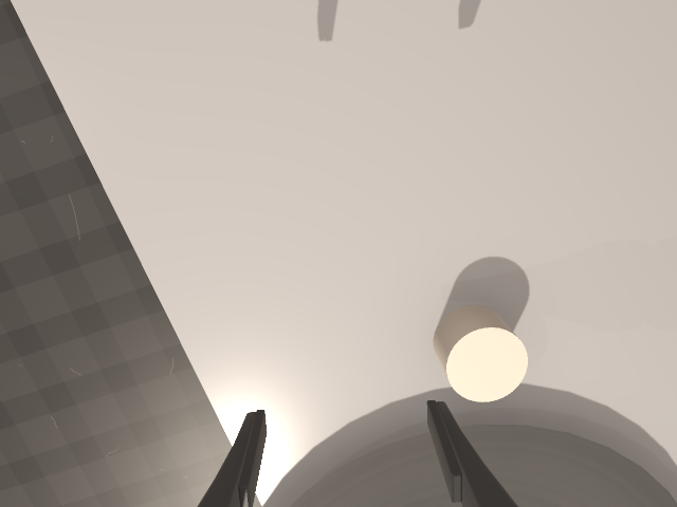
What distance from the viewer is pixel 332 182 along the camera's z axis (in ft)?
0.808

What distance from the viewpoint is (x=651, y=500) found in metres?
0.285

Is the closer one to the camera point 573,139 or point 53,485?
point 573,139

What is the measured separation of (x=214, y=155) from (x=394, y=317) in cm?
10.9

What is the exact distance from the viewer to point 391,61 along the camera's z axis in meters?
0.234

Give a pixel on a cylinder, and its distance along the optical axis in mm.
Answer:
[479, 353], 244 mm

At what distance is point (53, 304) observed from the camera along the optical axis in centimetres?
25.5

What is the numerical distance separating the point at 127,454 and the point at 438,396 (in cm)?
15.4

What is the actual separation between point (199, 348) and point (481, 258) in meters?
0.136

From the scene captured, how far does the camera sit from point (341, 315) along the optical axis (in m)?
0.264

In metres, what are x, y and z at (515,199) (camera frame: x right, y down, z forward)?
(0.079, -0.024, 0.253)

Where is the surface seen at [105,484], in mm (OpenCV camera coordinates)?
(-115, 114, 282)

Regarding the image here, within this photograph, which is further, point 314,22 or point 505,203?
point 505,203

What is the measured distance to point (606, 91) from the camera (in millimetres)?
242

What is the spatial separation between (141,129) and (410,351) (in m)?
0.156

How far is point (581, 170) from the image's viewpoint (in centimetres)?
25.1

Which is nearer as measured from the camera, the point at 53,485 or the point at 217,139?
the point at 217,139

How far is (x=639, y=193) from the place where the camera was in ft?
0.839
